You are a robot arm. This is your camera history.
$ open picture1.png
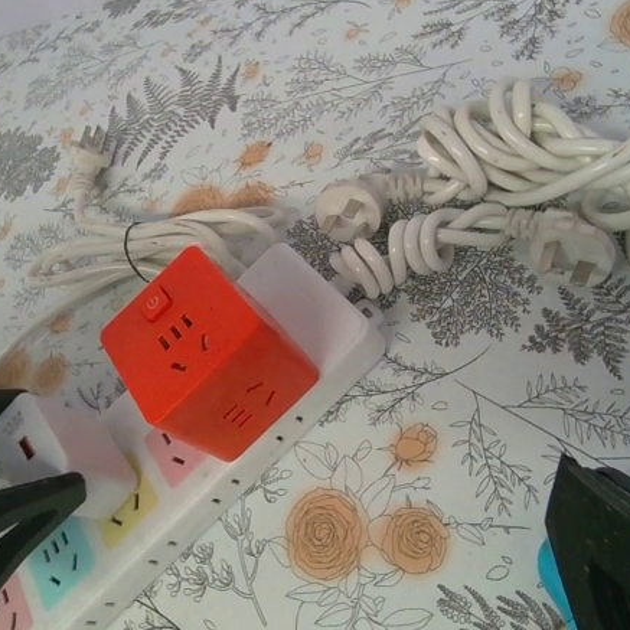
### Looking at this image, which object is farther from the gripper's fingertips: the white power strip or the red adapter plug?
The white power strip

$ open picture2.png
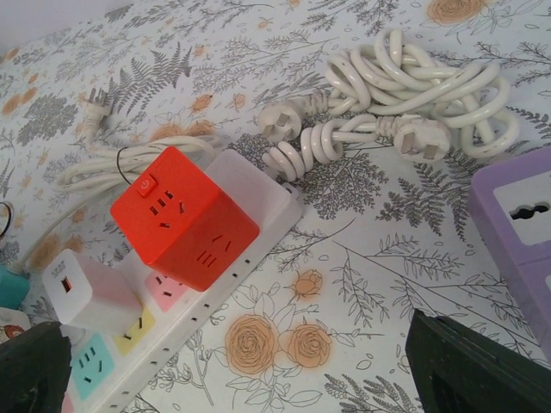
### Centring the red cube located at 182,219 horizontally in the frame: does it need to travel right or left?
Right

